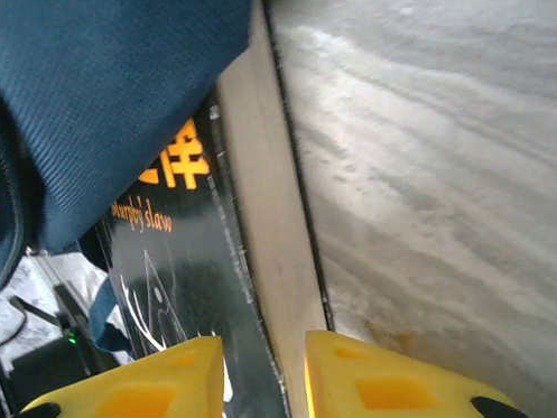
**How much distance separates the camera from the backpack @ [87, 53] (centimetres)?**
Approximately 7.3 centimeters.

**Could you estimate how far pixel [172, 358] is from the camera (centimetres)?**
I'd estimate 8.0 centimeters.

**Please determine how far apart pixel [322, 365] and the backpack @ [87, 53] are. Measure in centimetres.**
It's about 6.8 centimeters.

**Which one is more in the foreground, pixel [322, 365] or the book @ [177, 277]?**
Should be pixel [322, 365].

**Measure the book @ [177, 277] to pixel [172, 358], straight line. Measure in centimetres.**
About 5.5 centimeters apart.

